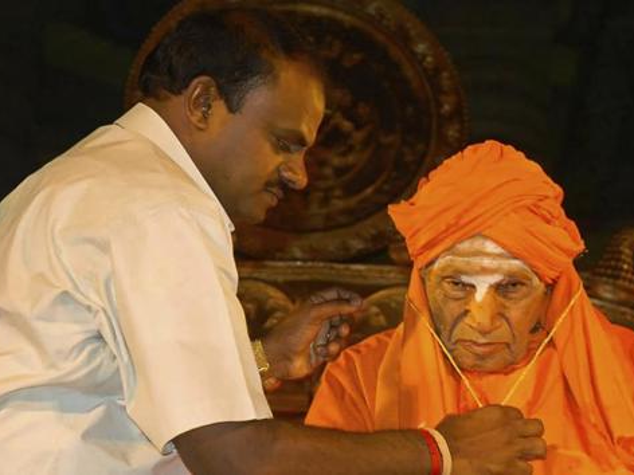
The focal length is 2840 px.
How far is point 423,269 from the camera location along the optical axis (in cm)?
638

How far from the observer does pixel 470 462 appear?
4353 mm

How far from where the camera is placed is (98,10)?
32.2ft

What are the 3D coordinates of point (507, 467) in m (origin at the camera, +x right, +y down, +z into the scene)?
(0.30, 0.36, 4.44)

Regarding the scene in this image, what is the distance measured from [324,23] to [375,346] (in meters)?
2.84

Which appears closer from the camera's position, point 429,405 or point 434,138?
point 429,405

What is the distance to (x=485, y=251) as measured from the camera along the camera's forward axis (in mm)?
6215

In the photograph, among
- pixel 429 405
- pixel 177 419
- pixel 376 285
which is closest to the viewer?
pixel 177 419

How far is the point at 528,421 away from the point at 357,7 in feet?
15.7

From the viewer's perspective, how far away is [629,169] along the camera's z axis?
32.2 ft

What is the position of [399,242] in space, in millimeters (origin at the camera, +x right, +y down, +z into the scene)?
(250, 14, 8580)

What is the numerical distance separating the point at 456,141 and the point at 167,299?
5602 mm

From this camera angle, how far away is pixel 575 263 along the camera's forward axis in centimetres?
929

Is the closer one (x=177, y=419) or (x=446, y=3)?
(x=177, y=419)

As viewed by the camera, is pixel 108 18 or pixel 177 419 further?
pixel 108 18

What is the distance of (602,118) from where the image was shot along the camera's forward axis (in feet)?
32.2

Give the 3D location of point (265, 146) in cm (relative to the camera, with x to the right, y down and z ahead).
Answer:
(-8, -14, 453)

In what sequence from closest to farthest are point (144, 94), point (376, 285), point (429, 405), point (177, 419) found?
point (177, 419), point (144, 94), point (429, 405), point (376, 285)

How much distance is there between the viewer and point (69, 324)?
4102 millimetres

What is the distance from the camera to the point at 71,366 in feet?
13.5

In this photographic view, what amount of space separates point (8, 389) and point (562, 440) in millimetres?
2273

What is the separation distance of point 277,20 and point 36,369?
82 centimetres

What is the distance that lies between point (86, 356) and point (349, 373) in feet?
8.19
